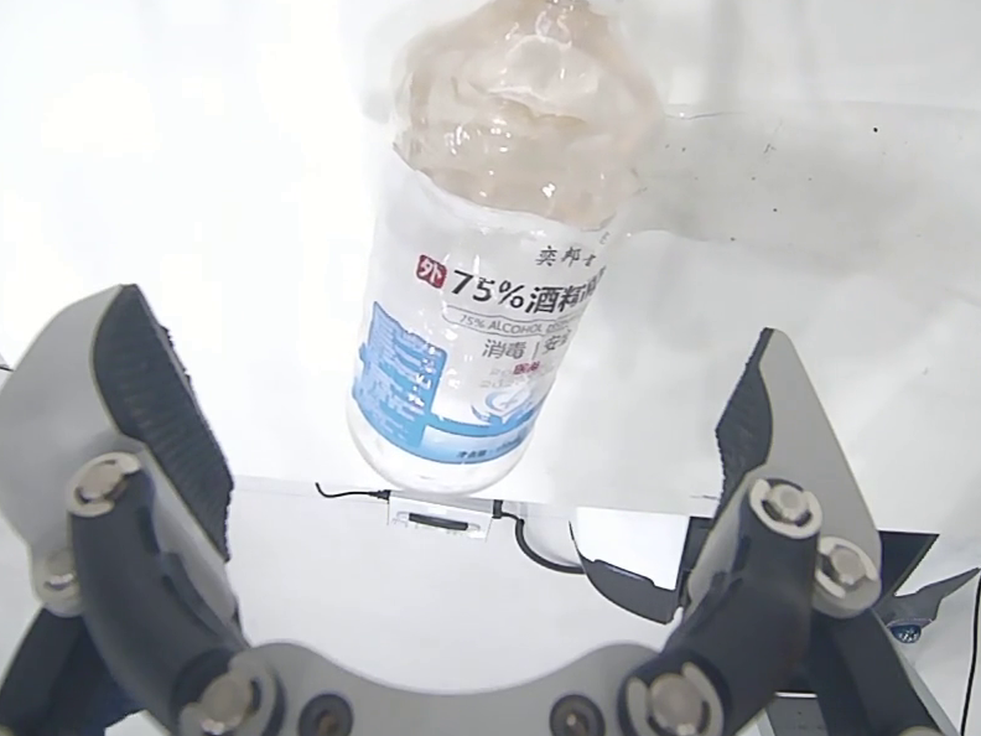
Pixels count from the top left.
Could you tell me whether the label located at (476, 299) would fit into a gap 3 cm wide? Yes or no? No
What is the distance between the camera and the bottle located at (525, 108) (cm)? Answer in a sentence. The range from the camera to the bottle located at (525, 108) is 12.5 cm.
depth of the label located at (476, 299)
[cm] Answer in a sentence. The distance between the camera and the label located at (476, 299) comes out to 14.1 cm.
